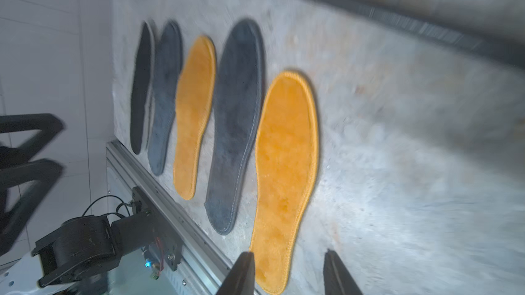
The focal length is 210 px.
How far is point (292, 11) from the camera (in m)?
0.195
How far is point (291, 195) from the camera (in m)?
0.215
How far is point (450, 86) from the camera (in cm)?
13.3
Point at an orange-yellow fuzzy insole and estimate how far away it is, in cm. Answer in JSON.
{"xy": [287, 144], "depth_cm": 21.2}
